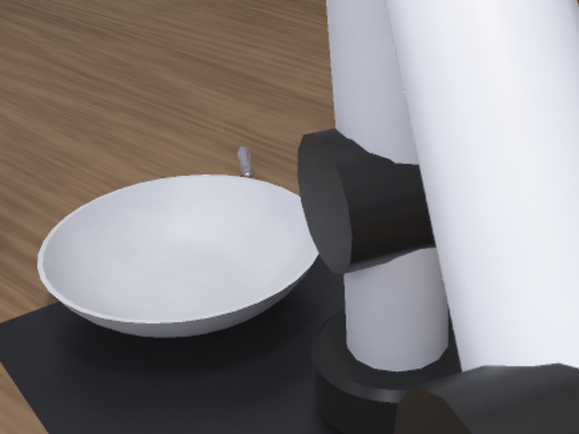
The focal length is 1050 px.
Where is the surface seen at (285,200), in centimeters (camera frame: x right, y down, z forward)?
(-0.2, -1.0, 66.2)

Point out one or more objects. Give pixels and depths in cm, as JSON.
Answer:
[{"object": "bowl", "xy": [179, 254], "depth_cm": 66.9}]

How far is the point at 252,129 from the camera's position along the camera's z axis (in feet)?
2.748

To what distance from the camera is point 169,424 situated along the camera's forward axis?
53.4cm

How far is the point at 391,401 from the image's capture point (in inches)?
19.30

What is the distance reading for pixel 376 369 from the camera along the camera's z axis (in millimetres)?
506

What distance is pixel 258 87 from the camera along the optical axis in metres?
0.914

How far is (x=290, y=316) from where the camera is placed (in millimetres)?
610

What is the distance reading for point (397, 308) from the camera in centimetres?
48.5

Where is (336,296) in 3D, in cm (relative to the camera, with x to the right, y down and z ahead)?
(2.8, 4.7, 62.5)

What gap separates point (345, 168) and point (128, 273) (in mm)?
249

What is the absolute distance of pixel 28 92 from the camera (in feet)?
3.070
